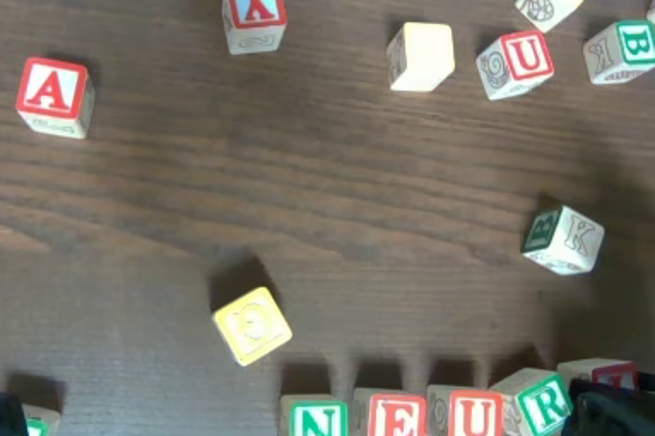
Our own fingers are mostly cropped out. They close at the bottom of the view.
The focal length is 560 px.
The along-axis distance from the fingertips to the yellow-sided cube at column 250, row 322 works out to 0.159 metres.
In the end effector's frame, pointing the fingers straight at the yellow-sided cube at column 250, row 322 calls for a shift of 0.020 metres to the left and 0.092 metres down.
